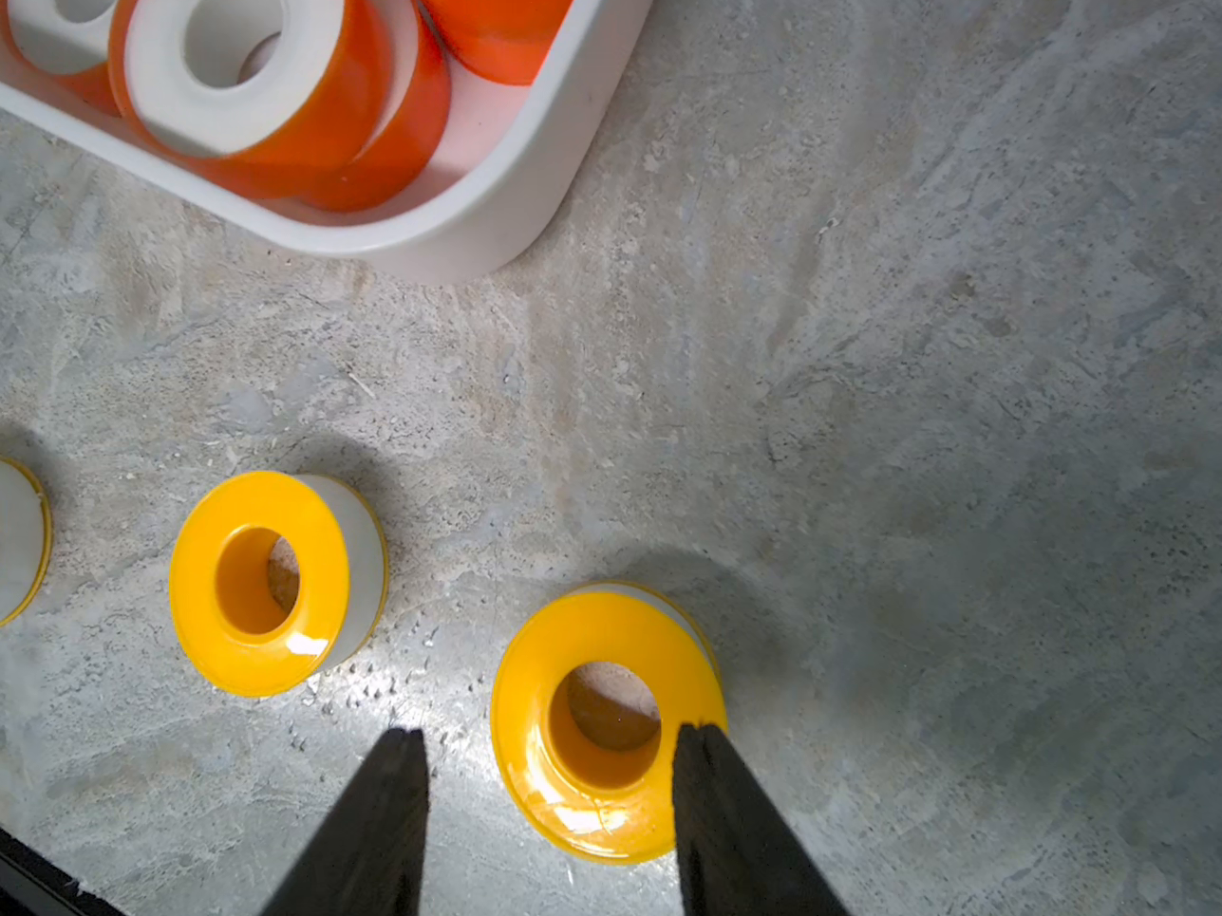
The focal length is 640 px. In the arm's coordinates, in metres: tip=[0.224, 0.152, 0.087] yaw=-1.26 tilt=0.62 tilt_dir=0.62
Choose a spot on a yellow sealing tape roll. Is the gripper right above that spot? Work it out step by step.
Yellow sealing tape roll: at (591, 793)
Going straight down, the gripper lands at: (592, 656)
Gap right in the picture: about 0.000 m
Gap up in the picture: about -0.029 m
Picture right, in the arm's axes = (cos(yaw), sin(yaw)) = (cos(-1.26), sin(-1.26)) = (0.306, -0.952)
Picture up, in the arm's axes = (-sin(yaw), cos(yaw)) = (0.952, 0.306)
Move = gap right * picture right + gap up * picture up = 0.000 * (0.306, -0.952) + (-0.029) * (0.952, 0.306) = (-0.028, -0.009) m
Target = tip + move = (0.224, 0.152) + (-0.028, -0.009) = (0.196, 0.143) m
Distance to move = sqrt((-0.028)^2 + (-0.009)^2) = 0.029 m
Lined up (within 0.02 m)? 0.029 >= 0.02, so no
